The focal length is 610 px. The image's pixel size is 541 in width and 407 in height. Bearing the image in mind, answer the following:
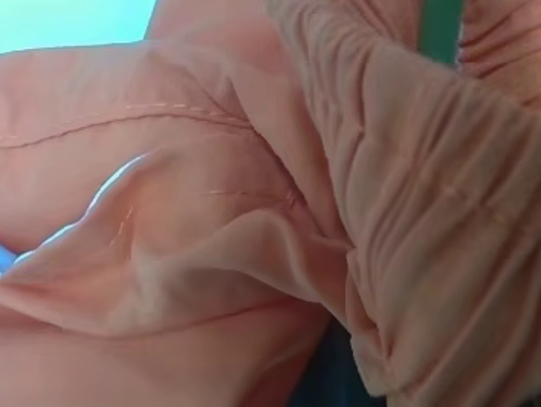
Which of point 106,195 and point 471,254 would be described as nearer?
point 471,254

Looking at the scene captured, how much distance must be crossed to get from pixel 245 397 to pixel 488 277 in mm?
37

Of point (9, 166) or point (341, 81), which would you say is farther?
point (9, 166)

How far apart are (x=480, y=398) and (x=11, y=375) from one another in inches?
2.58

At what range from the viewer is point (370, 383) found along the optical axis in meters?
0.061

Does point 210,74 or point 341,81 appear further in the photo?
point 210,74

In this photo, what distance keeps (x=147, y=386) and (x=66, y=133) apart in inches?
1.68

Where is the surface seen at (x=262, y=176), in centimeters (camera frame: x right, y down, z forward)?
(-0.1, -0.4, 8.2)

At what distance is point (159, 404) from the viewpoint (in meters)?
0.078

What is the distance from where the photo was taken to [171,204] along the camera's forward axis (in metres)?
0.085

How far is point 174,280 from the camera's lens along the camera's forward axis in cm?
7.8

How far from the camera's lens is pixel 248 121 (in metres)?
0.085

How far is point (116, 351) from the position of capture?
8.2cm

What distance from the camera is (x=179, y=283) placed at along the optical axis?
0.078 m

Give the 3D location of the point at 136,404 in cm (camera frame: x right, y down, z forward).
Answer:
(-1.7, 2.6, 7.9)

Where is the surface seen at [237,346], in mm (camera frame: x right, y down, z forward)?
(-4, 18, 77)

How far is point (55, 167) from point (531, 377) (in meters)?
0.076

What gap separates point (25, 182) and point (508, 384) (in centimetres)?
7.9

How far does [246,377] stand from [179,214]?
23mm

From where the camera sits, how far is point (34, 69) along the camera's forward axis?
0.348 feet

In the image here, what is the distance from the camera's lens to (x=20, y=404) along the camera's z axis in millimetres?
86
